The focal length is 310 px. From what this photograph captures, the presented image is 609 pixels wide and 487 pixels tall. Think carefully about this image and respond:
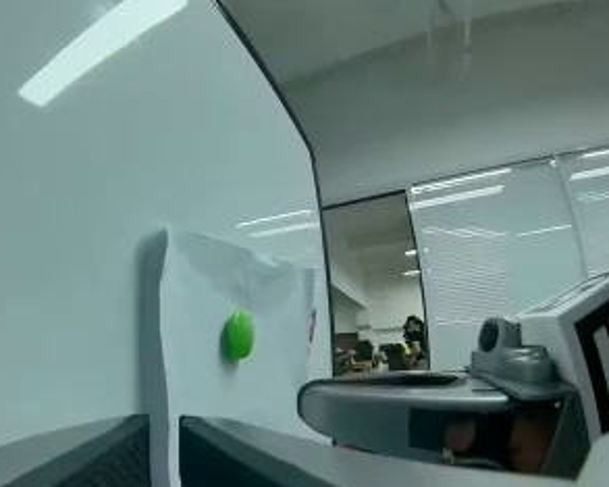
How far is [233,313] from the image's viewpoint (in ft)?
0.603

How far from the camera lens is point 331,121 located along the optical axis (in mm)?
2862

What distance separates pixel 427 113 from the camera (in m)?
2.679

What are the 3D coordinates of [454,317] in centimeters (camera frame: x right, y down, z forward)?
(111.9, 51.4, 238.2)

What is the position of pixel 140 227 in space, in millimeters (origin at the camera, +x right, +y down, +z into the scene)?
(-66, -7, 116)

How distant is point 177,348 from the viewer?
0.128m

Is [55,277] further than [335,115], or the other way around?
[335,115]

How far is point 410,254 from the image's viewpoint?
2.785m

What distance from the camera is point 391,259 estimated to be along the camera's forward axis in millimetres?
2860

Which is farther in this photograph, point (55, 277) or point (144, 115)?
point (144, 115)

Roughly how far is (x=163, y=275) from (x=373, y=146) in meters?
2.836

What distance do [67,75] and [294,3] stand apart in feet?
8.568

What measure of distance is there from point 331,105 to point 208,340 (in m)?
3.037

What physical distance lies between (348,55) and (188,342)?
10.203ft

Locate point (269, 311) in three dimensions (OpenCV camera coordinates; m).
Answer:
(-0.025, 0.051, 0.239)

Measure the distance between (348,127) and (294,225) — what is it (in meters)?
2.674

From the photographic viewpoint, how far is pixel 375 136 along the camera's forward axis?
2.764 metres

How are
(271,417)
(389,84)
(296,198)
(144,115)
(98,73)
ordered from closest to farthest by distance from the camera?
(98,73) < (144,115) < (271,417) < (296,198) < (389,84)

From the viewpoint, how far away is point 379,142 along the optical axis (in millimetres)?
2748

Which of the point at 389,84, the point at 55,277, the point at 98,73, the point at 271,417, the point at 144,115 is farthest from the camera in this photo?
the point at 389,84

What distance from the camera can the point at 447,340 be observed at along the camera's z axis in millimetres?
2356

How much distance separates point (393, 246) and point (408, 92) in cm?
130.4
